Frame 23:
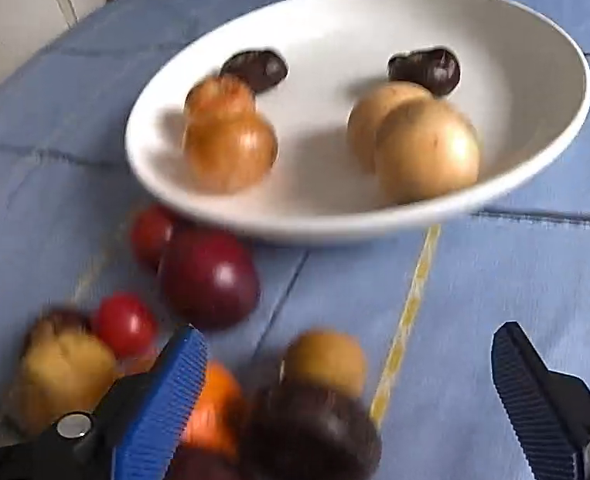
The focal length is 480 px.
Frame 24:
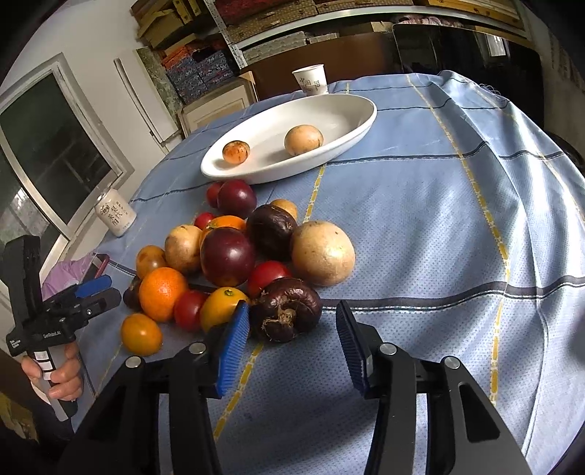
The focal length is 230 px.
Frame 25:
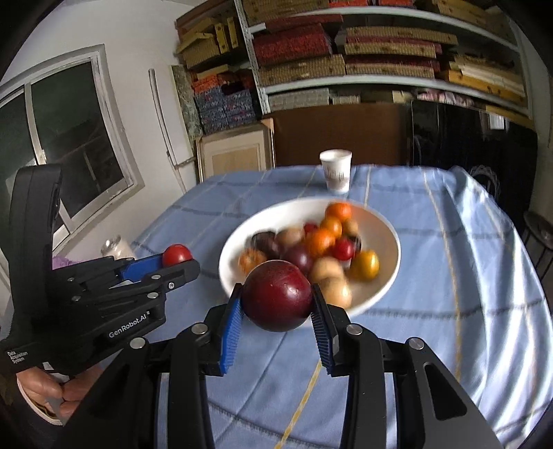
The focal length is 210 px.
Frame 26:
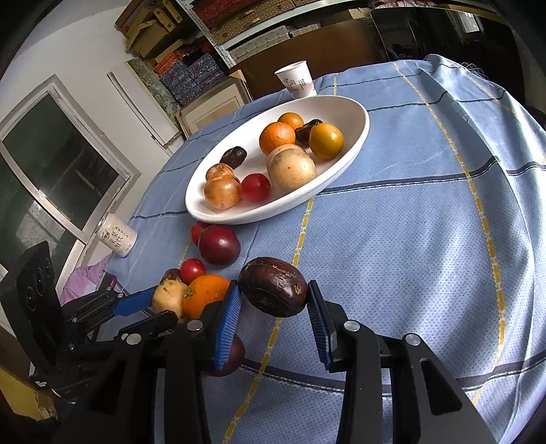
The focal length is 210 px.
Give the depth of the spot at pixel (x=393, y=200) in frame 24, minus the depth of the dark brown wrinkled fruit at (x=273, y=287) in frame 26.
0.067 metres.
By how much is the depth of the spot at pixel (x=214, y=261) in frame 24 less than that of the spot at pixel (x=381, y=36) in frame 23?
0.183 metres.
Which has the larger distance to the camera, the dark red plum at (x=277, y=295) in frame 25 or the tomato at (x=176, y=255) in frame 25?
The tomato.
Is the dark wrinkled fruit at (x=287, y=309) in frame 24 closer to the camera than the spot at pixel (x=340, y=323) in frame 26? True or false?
False.
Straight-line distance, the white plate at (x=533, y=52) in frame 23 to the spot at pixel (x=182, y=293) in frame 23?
~0.234 metres.
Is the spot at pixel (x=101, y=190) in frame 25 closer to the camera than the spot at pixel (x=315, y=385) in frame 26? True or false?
False.
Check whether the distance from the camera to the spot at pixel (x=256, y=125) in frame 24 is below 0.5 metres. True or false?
True.
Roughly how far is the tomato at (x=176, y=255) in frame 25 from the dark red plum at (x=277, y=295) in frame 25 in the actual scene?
~0.109 metres.
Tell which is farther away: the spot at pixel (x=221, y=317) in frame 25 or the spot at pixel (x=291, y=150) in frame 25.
The spot at pixel (x=291, y=150) in frame 25.
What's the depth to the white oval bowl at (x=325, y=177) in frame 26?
~0.157 metres.
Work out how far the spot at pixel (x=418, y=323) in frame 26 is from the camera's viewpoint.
~0.096 metres.
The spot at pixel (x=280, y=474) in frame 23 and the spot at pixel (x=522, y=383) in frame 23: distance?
~0.076 metres.
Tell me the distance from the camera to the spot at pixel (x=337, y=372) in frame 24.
~0.109 metres.
